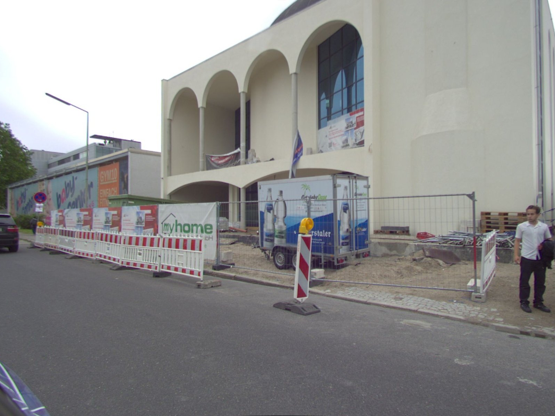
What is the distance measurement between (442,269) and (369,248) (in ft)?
6.55

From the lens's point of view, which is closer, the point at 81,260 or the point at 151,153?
the point at 81,260

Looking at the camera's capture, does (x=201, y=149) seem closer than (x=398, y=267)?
No

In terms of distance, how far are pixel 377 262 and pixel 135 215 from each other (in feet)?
31.4

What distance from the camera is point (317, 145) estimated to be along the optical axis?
19.3m

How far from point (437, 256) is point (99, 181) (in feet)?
113

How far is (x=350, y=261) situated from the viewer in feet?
30.6

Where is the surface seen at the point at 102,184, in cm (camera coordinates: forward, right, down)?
(3501, -1748, -226)

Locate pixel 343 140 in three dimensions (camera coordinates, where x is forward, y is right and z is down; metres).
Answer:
(17.36, 3.35, -3.31)

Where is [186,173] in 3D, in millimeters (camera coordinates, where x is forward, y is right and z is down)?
(27845, -7241, -2680)

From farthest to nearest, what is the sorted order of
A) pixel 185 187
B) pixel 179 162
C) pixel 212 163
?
pixel 179 162
pixel 185 187
pixel 212 163

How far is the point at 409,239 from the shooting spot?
12.7 m

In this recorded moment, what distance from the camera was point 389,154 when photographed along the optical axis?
1484 cm

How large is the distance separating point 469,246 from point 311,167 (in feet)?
28.3

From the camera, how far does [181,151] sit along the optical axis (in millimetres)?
27567

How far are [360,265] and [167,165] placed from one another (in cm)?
2043

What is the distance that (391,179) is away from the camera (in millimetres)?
14761

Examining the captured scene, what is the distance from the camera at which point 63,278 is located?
29.6 ft

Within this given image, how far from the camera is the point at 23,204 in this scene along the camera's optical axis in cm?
5662

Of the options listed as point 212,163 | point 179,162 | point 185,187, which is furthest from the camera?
point 179,162

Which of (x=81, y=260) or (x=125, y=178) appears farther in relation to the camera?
(x=125, y=178)

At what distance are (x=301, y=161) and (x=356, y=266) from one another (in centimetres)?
852

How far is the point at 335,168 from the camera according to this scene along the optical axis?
1615cm
